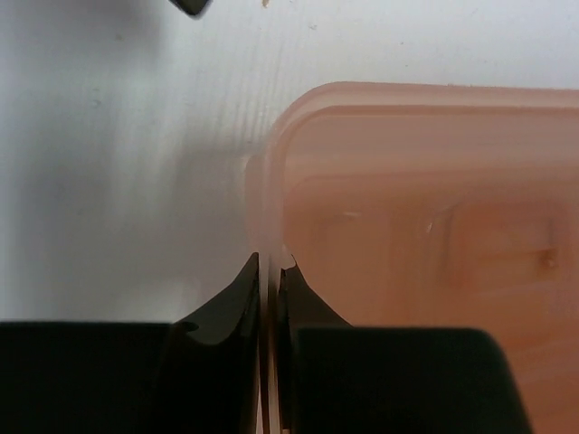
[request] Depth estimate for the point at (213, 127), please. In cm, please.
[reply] Approximately 19.2cm
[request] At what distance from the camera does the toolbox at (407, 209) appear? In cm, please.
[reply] Approximately 23.3cm
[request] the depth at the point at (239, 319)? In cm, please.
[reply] Approximately 8.0cm
